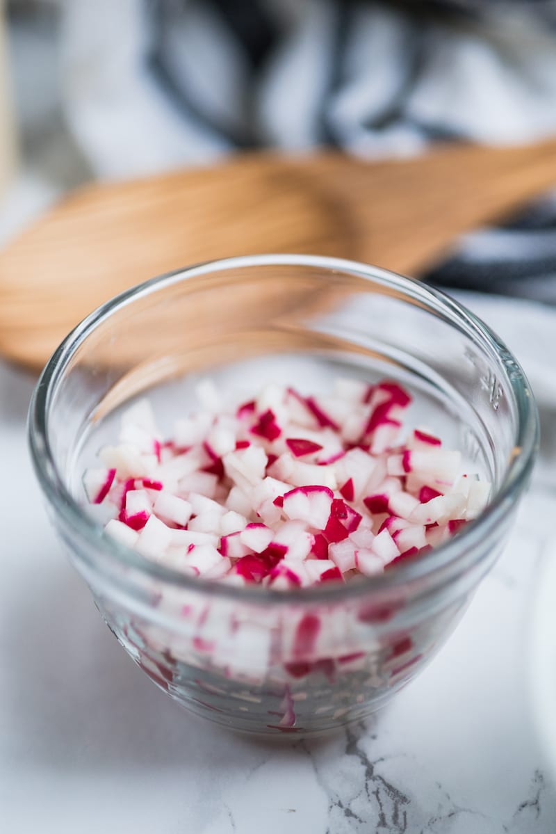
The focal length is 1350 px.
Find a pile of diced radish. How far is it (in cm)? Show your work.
Position in the image: (283, 486)
Opposite edges: (87, 490), (487, 483)
Apparent span = √((487 - 87)² + (490 - 483)²) = 400 px
Actual span ≈ 7.4 cm
Depth = focal length · actual span / apparent span = 1350 · 7.4 / 400 = 25.0 cm
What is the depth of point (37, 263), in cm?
32.7
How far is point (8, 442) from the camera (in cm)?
30.2
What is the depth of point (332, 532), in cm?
23.5
